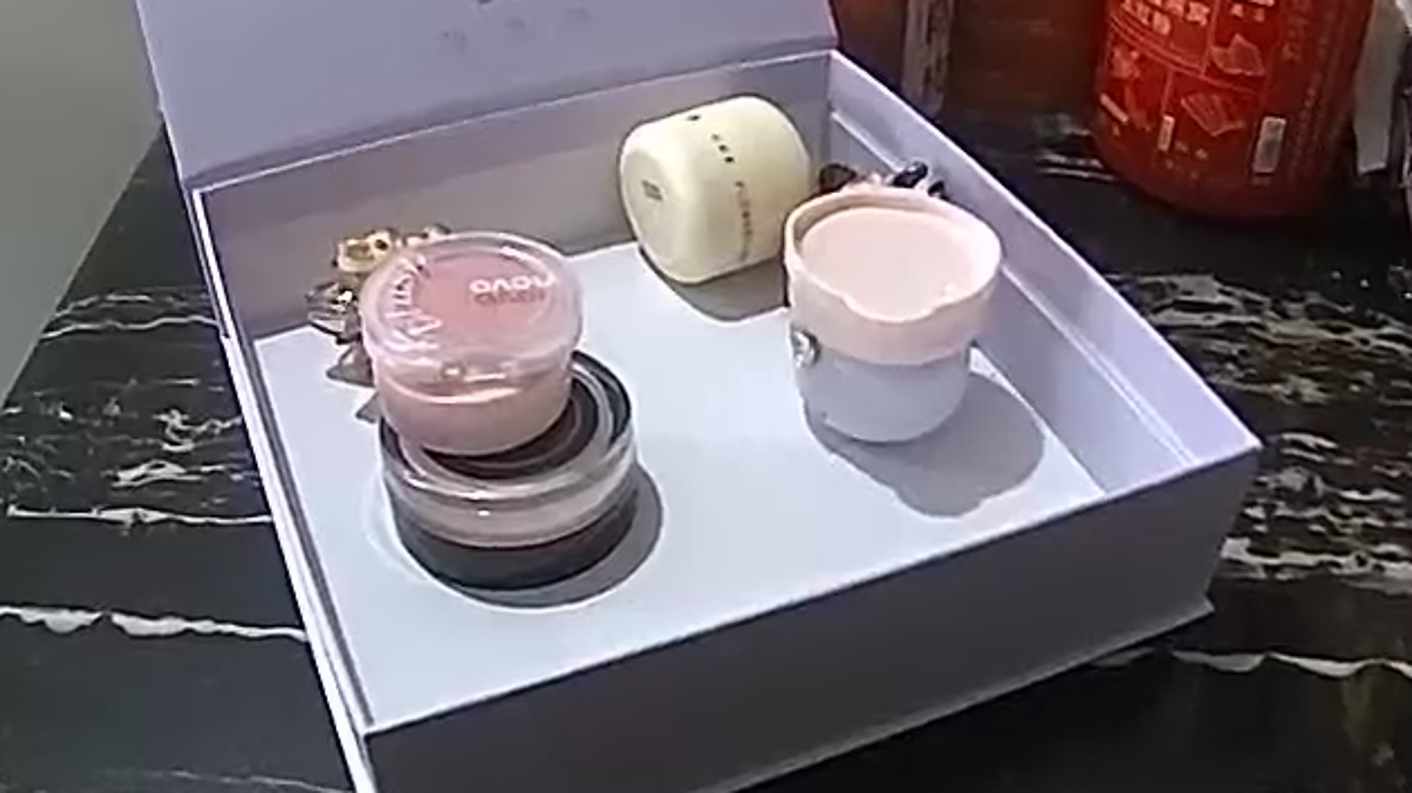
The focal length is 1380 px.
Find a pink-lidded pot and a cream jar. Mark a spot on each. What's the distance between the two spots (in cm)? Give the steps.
Pink-lidded pot: at (886, 321), depth ≈ 33.6 cm
Cream jar: at (707, 191), depth ≈ 40.0 cm
Offset across the image ≈ 6.4 cm
Depth offset = 40.0 - 33.6 = 6.4 cm
Straight-line distance = √(offset across the image² + depth offset²) = √(6.4² + 6.4²) = 9.1 cm
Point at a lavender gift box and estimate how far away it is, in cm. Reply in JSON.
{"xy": [796, 635], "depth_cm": 28.0}
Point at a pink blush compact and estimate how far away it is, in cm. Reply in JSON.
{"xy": [471, 303], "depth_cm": 33.5}
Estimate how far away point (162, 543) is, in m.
0.38
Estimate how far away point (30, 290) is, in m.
0.79
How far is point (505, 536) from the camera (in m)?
0.34
